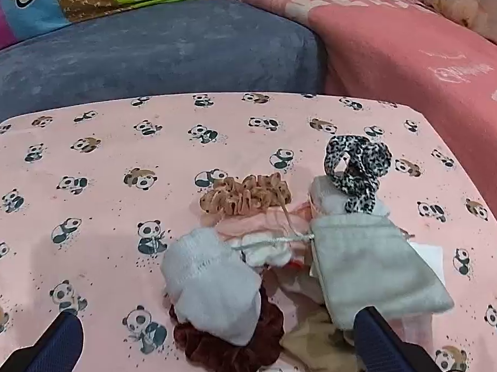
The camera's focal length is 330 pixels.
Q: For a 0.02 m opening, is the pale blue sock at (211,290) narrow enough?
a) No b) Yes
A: a) No
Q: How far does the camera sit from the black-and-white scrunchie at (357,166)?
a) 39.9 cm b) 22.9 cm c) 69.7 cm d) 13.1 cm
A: b) 22.9 cm
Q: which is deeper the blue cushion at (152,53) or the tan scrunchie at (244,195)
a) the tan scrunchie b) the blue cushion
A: b) the blue cushion
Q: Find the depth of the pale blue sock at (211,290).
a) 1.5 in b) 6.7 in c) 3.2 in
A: b) 6.7 in
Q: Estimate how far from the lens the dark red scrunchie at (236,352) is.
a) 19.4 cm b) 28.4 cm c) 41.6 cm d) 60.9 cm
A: a) 19.4 cm
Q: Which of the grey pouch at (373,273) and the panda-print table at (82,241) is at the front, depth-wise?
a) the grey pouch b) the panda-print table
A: a) the grey pouch
